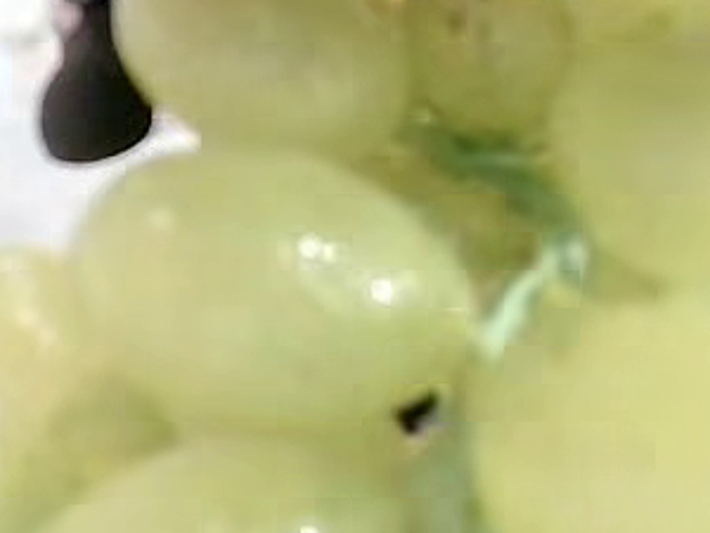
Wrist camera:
Input: Tell me the distance between the camera and the point at <152, 41>.
1. 0.154 metres 2. 0.074 metres 3. 0.017 metres 4. 0.035 metres
Output: 2
Input: Tell me the distance between the camera and the point at <171, 349>.
1. 0.045 metres 2. 0.064 metres 3. 0.031 metres
Output: 2
Input: Tell me the distance between the camera and the point at <155, 479>.
1. 0.125 metres 2. 0.242 metres 3. 0.065 metres 4. 0.468 metres
Output: 3
